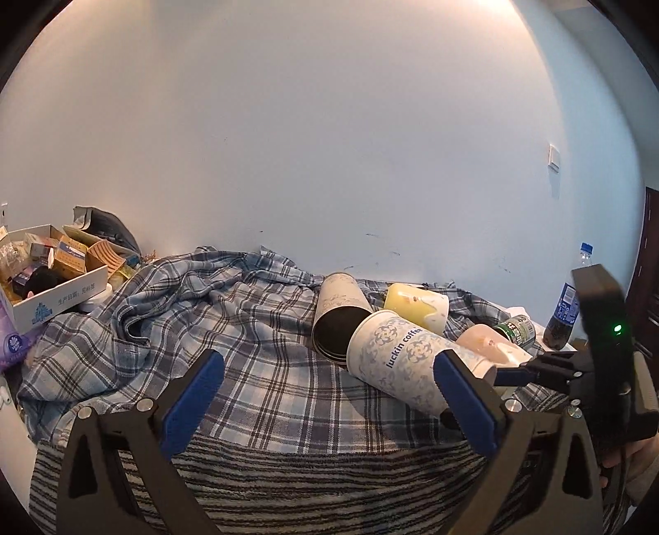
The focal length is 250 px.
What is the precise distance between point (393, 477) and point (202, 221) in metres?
0.57

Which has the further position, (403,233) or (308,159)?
(403,233)

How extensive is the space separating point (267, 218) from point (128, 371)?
1.384 ft

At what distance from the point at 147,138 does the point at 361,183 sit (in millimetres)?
524

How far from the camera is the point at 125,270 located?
0.37m

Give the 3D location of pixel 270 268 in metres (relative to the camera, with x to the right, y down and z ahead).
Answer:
(-0.123, -0.020, 0.527)

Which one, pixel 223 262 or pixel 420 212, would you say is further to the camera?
pixel 420 212

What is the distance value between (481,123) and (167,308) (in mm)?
834

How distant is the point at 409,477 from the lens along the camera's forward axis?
0.500 feet

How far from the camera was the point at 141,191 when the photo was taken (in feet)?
1.48

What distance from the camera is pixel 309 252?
582 millimetres

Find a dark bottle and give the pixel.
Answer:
[562,313]

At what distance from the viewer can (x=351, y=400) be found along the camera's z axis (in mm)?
248

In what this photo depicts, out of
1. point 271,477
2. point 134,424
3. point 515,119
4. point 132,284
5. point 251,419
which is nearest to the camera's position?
point 134,424

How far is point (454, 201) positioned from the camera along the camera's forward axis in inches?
23.33

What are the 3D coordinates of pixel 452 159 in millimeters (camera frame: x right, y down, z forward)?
(319, -306, 547)

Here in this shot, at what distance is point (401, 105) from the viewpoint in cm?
48.0

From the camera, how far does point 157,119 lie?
1.299 feet
